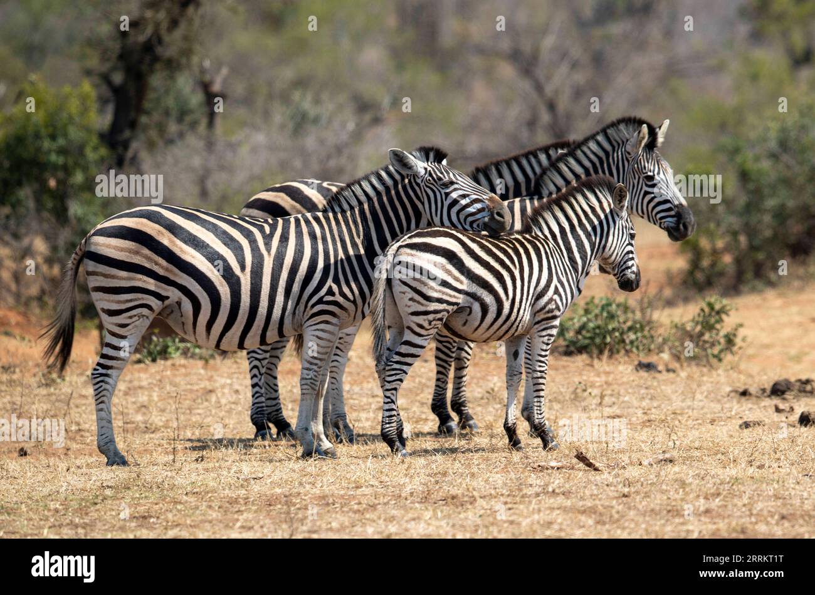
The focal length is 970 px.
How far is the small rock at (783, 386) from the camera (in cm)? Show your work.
Edge pixels: (768, 393), (794, 383)
True size ~ 30.7 cm
Size in pixels = sqrt((794 - 768)**2 + (393 - 383)**2) = 28 px
Distance from the camera = focal length * true size / size in pixels = 970 * 30.7 / 28 = 1063.5 cm
